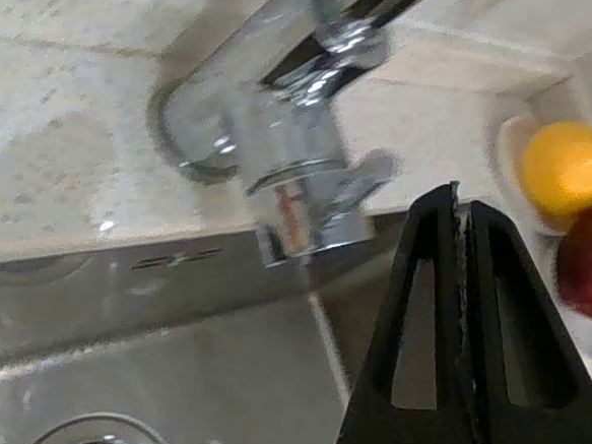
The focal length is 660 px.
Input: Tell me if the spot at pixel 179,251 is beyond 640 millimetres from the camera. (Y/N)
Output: N
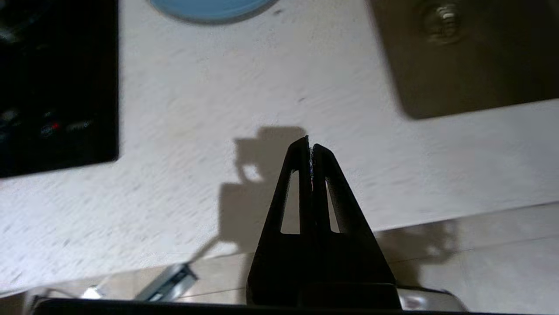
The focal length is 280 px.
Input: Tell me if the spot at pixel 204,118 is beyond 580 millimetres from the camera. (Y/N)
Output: N
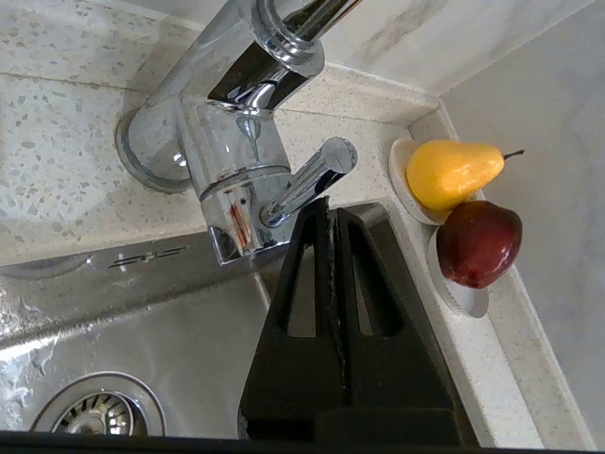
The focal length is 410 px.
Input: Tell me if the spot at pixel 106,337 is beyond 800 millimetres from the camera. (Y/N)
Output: N
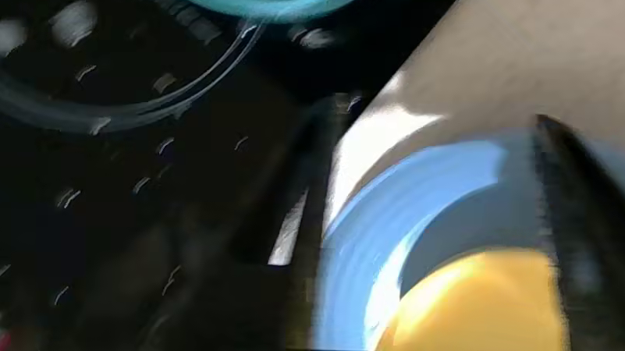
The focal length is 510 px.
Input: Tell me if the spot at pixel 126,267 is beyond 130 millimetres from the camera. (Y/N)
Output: Y
